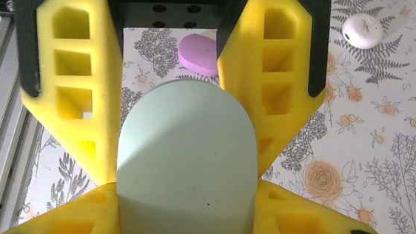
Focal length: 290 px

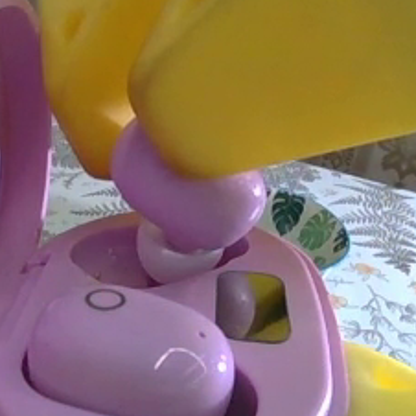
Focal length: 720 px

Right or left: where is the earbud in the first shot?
right
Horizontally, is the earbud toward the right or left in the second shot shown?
left
